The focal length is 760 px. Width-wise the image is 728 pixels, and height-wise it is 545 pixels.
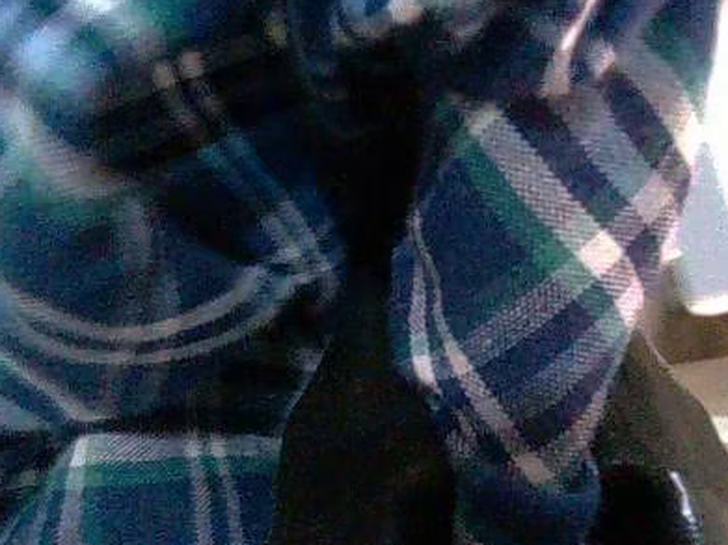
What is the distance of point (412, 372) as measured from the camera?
2.44 inches

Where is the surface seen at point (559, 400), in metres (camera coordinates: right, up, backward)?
(0.015, -0.010, -0.056)

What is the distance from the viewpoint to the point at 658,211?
0.06m

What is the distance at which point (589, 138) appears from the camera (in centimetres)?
5.5

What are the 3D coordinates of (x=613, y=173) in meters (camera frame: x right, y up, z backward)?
(0.019, 0.007, -0.056)

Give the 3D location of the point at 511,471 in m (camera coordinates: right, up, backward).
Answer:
(0.011, -0.015, -0.057)

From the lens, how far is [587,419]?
5.7 cm

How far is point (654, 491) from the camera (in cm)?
5.3

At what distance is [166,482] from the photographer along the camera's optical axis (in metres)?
0.09

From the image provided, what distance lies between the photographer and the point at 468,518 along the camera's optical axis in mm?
58

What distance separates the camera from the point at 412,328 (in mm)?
62

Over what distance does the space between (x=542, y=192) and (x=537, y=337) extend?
0.01 meters

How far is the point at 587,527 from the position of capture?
55 mm
